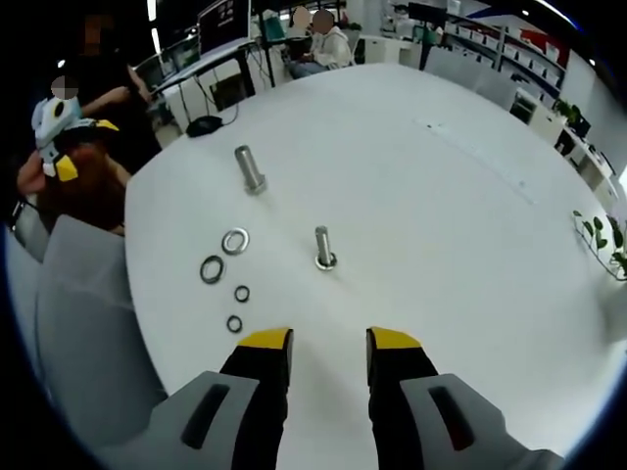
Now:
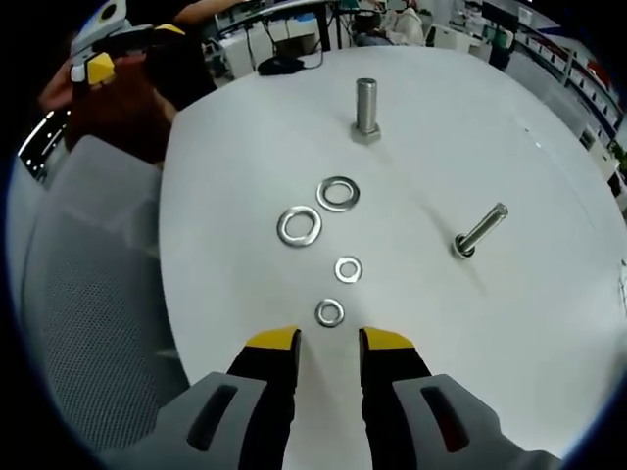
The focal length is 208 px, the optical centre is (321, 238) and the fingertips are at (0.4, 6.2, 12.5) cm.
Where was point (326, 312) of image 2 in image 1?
[232, 324]
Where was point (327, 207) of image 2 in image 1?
[229, 252]
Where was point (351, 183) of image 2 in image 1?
[243, 232]
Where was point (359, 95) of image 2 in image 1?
[239, 161]
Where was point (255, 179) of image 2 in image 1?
[184, 238]
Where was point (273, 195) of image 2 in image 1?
[193, 246]
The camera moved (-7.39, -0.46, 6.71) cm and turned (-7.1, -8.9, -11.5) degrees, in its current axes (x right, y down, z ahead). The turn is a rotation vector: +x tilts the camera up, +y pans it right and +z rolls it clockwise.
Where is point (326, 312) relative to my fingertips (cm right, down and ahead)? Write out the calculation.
Match in image 1: (232, 324)
Lens distortion: too large to triangulate
Depth by eye ≈ 13.3 cm
Right of the camera ≈ 0.4 cm
Down from the camera ≈ 4.9 cm
Offset = (right, down, depth) − fingertips = (0.4, 4.9, 13.3) − (0.4, 6.2, 12.5) = (0.0, -1.3, 0.8) cm
Would the fingertips close on that exact spot? maybe
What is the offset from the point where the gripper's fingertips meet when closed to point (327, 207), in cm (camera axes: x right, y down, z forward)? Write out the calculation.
Match in image 1: (229, 252)
Lens distortion: too large to triangulate
Depth by eye ≈ 16.7 cm
Right of the camera = (x − centre x) × depth ÷ focal length = (327 − 321) × 16.7 ÷ 208 = 0.5 cm
Down from the camera = (y − centre y) × depth ÷ focal length = (207 − 238) × 16.7 ÷ 208 = -2.5 cm
Offset = (right, down, depth) − fingertips = (0.5, -2.5, 16.7) − (0.4, 6.2, 12.5) = (0.1, -8.7, 4.2) cm
Would the fingertips close on that exact spot? no
